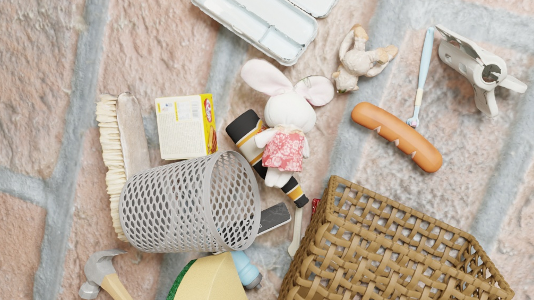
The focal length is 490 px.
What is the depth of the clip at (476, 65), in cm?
69.9
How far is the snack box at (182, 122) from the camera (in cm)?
83.4
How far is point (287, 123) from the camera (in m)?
0.714
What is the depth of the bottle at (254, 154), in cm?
81.4
